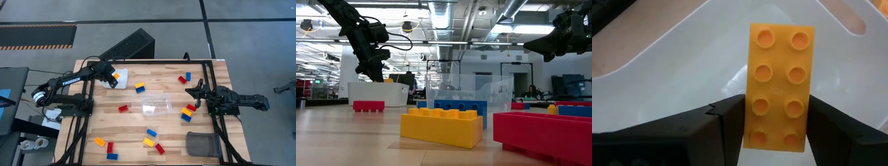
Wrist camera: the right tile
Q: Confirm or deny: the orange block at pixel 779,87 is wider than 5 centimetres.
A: No.
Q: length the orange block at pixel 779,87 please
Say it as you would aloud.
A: Six centimetres.
